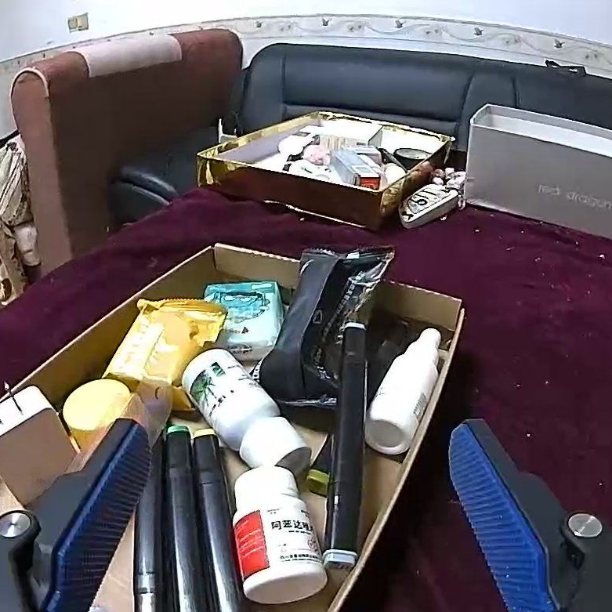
Q1. Planning a pinch grasp: is the white plastic bottle seen at (392, 419) narrower than the 1 centimetre finger gap? Write 1 for yes and 0 for no.
A1. 0

Q2. Depth reading at the white plastic bottle seen at (392, 419)? (Unit: cm) Just the number.
A2. 23.2

Q3. depth of the cardboard tray seen at (232, 168)
(Unit: cm) Just the number.
A3. 50.9

